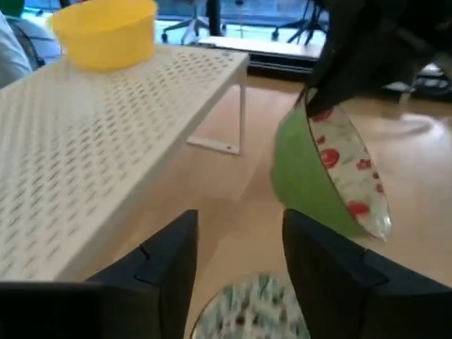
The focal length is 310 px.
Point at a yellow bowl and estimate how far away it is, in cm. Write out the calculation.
Position in the image: (95, 33)
Edge pixels: (57, 35), (153, 35)
Size in pixels = 153 - 57 = 96 px
Actual size ≈ 9.6 cm
Depth = focal length × actual size / size in pixels = 310 × 9.6 / 96 = 31.0 cm
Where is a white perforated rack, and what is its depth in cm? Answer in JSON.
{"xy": [26, 172], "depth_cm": 21.5}
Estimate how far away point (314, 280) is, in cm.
7.7
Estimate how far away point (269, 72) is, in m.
0.585
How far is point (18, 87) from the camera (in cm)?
31.6
